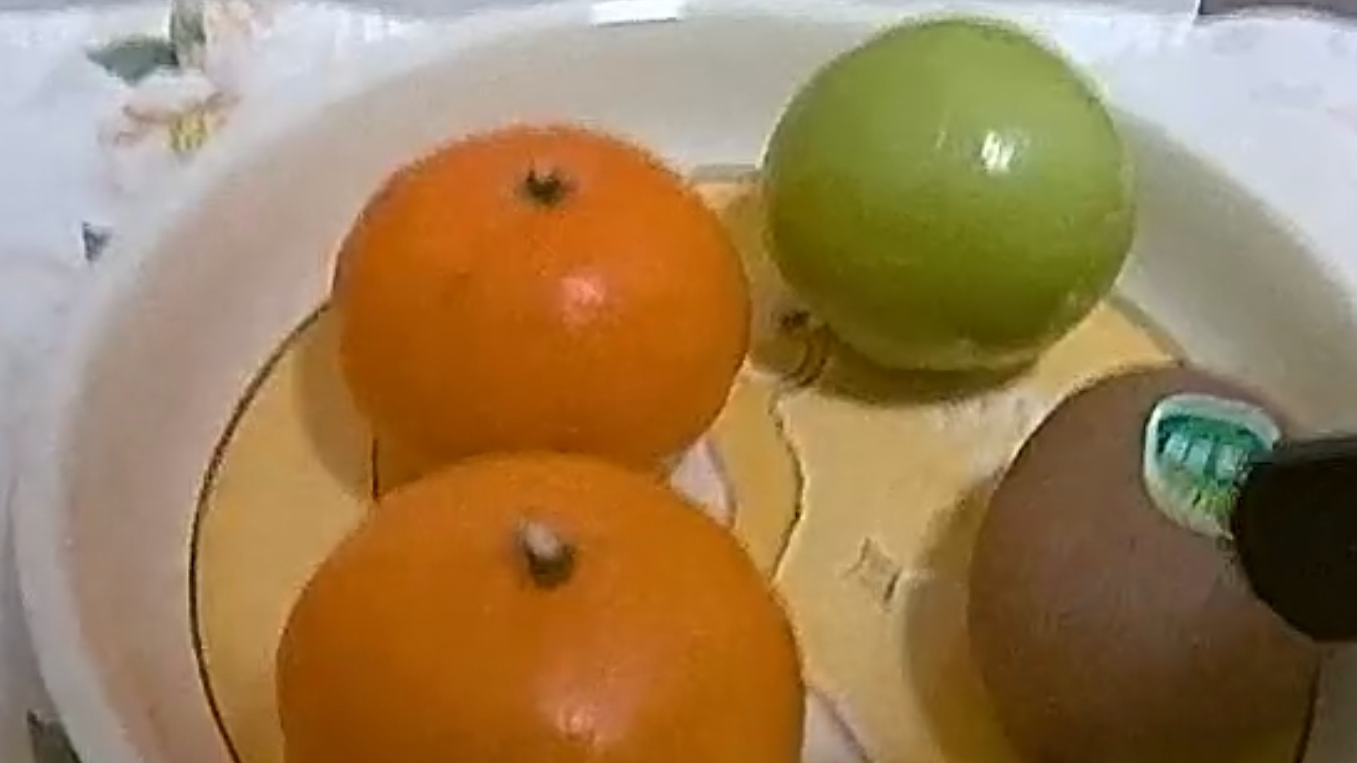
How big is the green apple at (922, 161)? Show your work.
Physical size: about 5.1 cm
Opposite edges: (836, 58), (1062, 329)
Size in pixels = sqrt((1062 - 836)^2 + (329 - 58)^2) = 353 px
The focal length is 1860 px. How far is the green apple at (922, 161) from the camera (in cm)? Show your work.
Distance from the camera = focal length * physical size / size in pixels = 1860 * 5.1 / 353 = 26.9 cm
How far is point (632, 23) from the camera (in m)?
0.300
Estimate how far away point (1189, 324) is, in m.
0.280
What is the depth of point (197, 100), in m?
0.326
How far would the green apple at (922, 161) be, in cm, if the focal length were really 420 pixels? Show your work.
Distance from the camera = focal length * physical size / size in pixels = 420 * 5.1 / 353 = 6.1 cm
